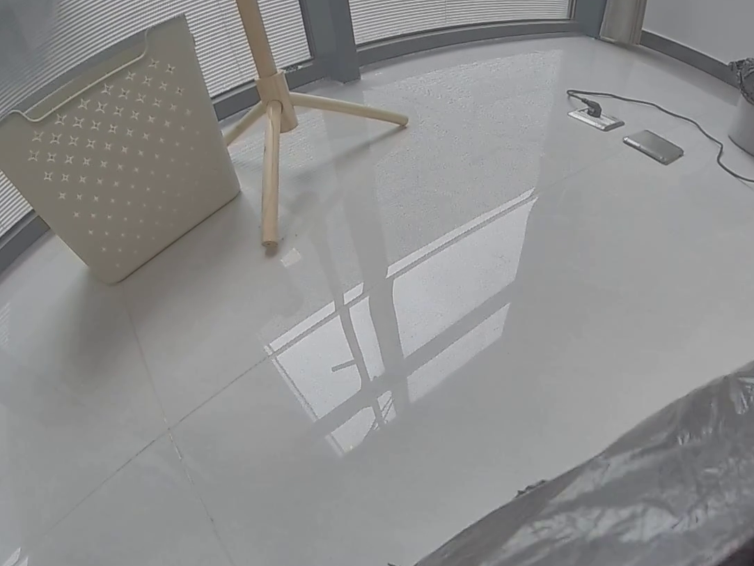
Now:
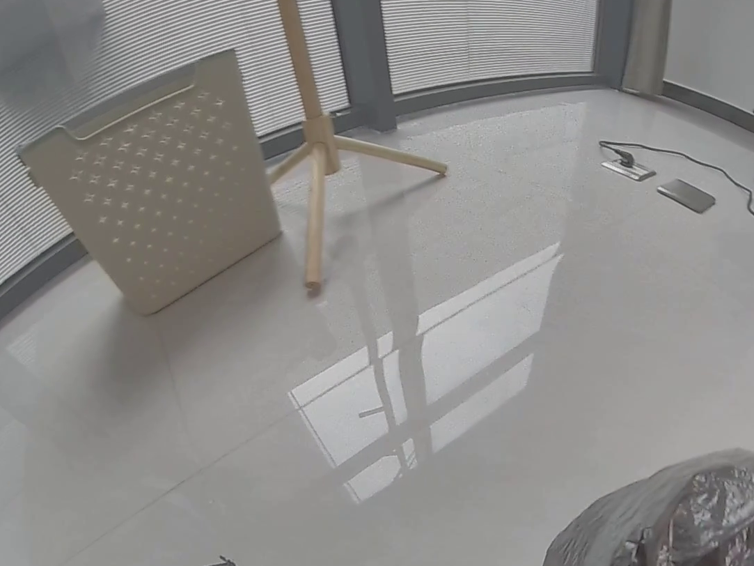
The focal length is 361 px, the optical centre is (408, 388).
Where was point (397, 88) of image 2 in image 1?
[361, 37]
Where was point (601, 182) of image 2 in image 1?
[568, 132]
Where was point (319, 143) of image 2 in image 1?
[273, 102]
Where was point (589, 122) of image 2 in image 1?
[563, 70]
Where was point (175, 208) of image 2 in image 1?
[131, 177]
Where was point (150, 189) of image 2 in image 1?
[106, 161]
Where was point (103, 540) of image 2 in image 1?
[86, 503]
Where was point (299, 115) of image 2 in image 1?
[253, 73]
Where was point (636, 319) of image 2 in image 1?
[588, 269]
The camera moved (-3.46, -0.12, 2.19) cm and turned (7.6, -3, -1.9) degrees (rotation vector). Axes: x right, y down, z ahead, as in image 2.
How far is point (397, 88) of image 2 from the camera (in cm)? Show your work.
Match in image 1: (361, 37)
Lens distortion: too large to triangulate
Depth by eye ≈ 104.0 cm
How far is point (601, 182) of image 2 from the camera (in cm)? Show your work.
Match in image 1: (568, 132)
Lens distortion: too large to triangulate
Depth by eye ≈ 70.8 cm
